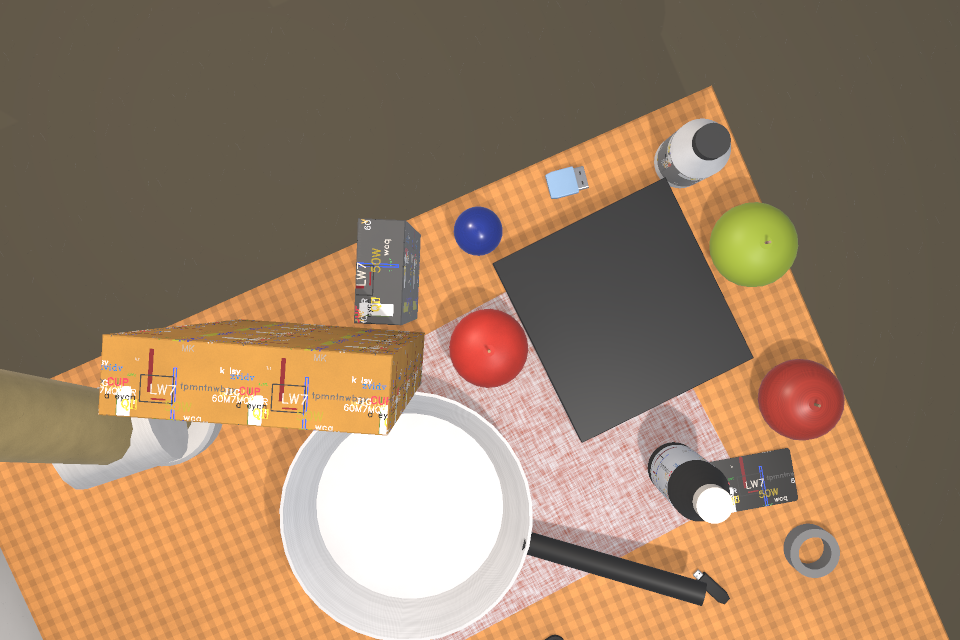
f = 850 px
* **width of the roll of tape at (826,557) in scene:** 0.055 metres
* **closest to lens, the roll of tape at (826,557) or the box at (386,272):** the box
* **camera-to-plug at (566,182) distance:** 0.831 metres
